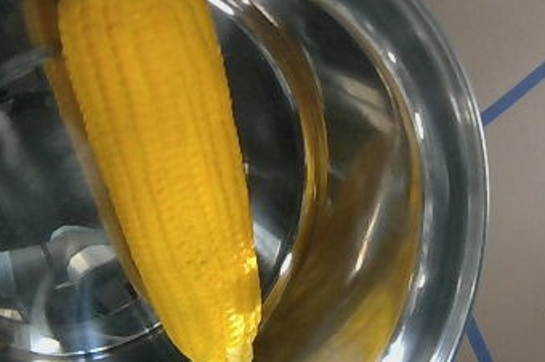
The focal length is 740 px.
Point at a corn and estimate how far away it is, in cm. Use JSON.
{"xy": [145, 66], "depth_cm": 23.0}
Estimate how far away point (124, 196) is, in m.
0.255
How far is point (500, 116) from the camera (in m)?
0.435
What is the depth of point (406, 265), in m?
0.283
